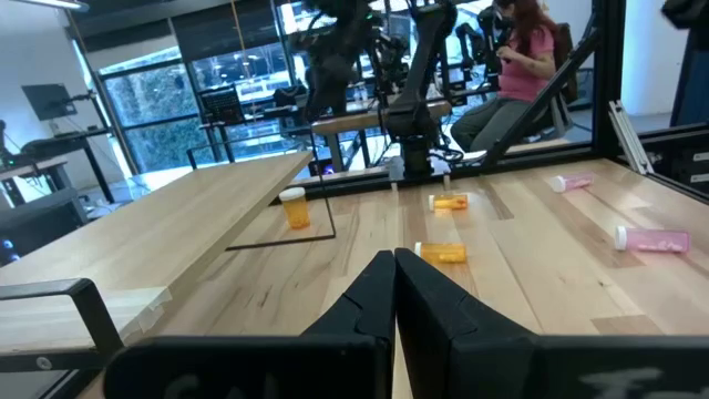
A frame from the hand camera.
Which is at a greater distance from the camera, pixel (x=519, y=103) or pixel (x=38, y=161)? pixel (x=38, y=161)
Camera distance of pixel (x=647, y=137) (inches)? 27.8in
depth check: pixel (x=545, y=292) beyond pixel (x=197, y=299)? Reply YES or NO. NO
Under 60in from the camera, pixel (x=609, y=37)? Reply YES or NO. YES
Quick check: how far is pixel (x=141, y=113) from pixel (x=519, y=103) (inches)? 171.3in
Quick sanity check: pixel (x=141, y=113) more than 400in out from the camera? Reply YES or NO. NO
Next, the distance between pixel (x=197, y=299) and pixel (x=38, y=161). Measure in inches. 150.5in
Can you measure pixel (x=647, y=137) to pixel (x=609, y=37) (inches)? 8.9in
